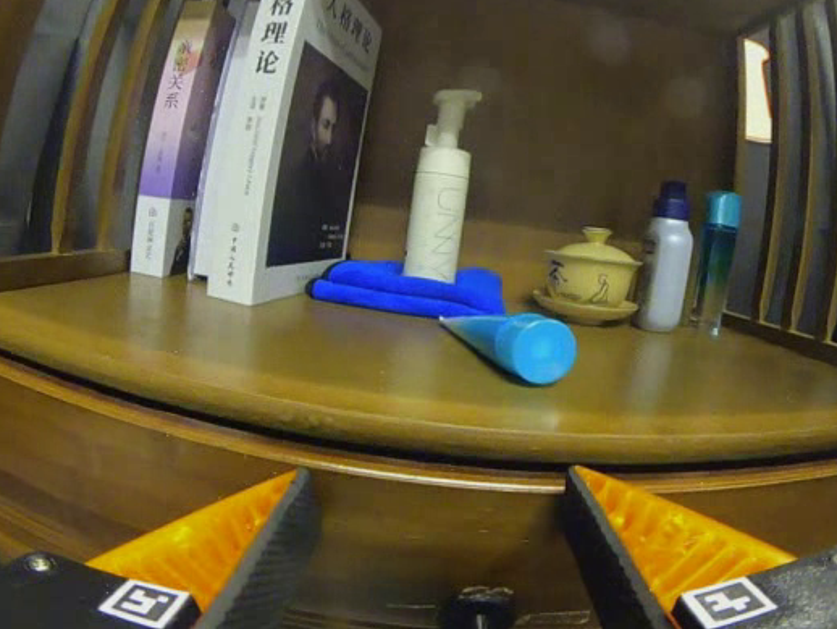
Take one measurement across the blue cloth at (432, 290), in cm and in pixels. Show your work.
True size ≈ 12.8 cm
Edges: (314, 280), (501, 297)
Apparent size = √((501 − 314)² + (297 − 280)²) = 188 px
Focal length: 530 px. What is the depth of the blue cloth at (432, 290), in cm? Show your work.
Distance = focal length × true size ÷ apparent size = 530 × 12.8 ÷ 188 = 36.1 cm
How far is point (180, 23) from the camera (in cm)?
31.3
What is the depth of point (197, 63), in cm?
31.8
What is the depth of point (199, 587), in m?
0.078
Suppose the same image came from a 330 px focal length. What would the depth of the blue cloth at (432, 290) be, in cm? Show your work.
Distance = focal length × true size ÷ apparent size = 330 × 12.8 ÷ 188 = 22.5 cm
